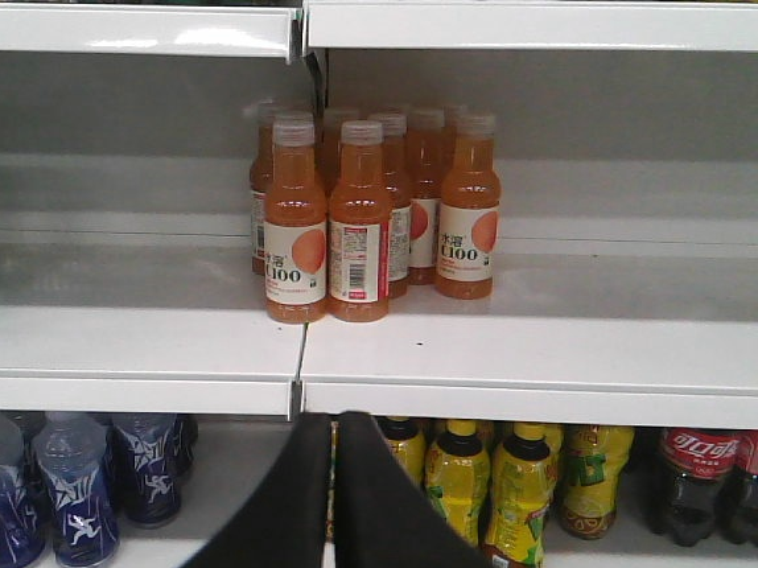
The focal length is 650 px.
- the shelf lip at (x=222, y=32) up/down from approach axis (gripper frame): up: 7.8 centimeters
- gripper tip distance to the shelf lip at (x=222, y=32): 39.9 centimeters
